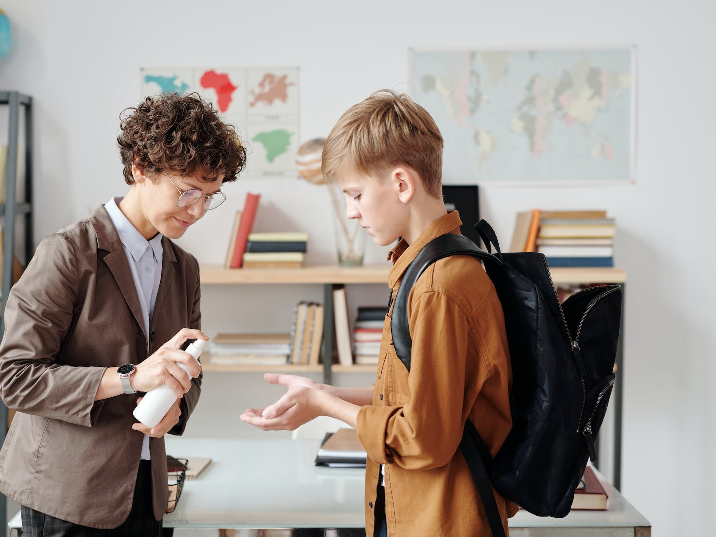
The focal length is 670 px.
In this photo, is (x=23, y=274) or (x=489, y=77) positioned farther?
(x=489, y=77)

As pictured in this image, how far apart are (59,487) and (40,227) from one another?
5.90ft

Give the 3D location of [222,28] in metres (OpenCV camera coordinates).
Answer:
(-0.55, -0.98, 2.70)

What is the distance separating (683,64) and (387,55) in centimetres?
121

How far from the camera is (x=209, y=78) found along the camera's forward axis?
107 inches

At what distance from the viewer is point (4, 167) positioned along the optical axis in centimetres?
257

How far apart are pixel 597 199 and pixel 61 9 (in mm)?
2336

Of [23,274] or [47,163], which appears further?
[47,163]

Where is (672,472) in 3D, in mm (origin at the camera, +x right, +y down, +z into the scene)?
(1347, 871, 2884)

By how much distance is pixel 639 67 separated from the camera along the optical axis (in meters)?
2.75

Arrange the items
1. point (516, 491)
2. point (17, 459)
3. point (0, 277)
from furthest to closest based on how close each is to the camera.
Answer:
1. point (0, 277)
2. point (17, 459)
3. point (516, 491)

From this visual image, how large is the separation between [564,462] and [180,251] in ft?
3.07

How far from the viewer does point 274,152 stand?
2.75 metres

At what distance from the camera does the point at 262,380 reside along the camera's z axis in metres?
2.82

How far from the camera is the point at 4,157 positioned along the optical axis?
2.57m

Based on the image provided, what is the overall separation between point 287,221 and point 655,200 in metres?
1.53

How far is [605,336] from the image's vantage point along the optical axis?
110 cm

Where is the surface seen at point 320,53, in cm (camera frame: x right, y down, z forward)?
(-15, -88, 272)

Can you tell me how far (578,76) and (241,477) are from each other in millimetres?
2029

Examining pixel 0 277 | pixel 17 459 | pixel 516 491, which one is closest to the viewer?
pixel 516 491

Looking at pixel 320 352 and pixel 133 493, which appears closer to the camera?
pixel 133 493

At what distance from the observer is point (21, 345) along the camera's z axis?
1.19 m

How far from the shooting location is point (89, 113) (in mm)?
2714
